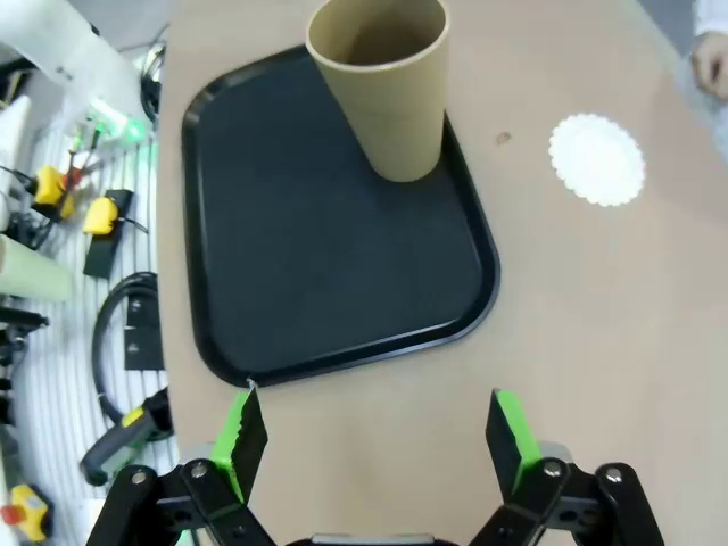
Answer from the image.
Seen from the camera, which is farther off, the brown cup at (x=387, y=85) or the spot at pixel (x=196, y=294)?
the spot at pixel (x=196, y=294)
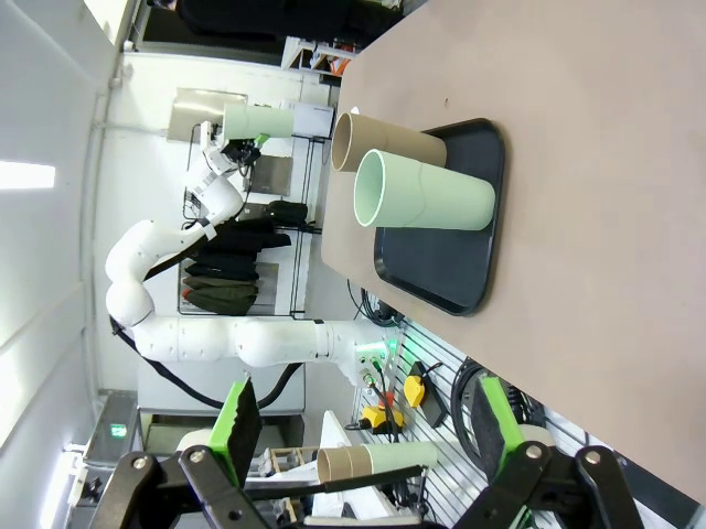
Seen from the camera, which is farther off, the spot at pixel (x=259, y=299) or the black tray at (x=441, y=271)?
the spot at pixel (x=259, y=299)
